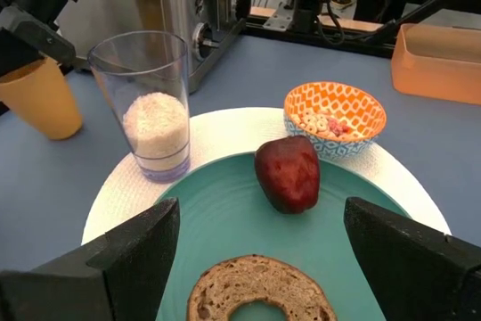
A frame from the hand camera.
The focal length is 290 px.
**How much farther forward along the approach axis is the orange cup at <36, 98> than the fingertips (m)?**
0.230 m

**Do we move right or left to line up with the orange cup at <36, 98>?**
Left

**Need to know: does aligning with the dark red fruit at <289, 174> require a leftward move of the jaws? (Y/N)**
N

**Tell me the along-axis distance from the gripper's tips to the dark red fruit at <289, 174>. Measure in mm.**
147 mm

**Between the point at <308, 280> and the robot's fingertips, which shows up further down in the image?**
The point at <308, 280>

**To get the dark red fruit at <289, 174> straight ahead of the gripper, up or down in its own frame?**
Down

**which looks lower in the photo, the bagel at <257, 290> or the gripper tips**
The bagel at <257, 290>

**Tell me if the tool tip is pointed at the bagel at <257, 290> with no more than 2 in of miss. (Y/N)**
N

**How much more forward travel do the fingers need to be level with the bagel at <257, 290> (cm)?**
8.2 cm

